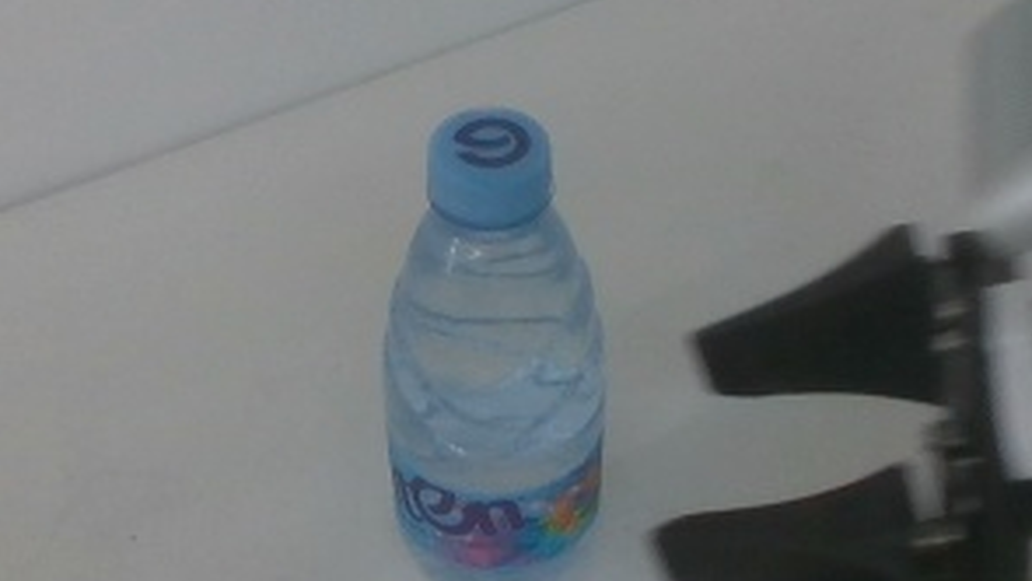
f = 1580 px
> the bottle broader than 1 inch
Yes
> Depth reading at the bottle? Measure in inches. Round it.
17
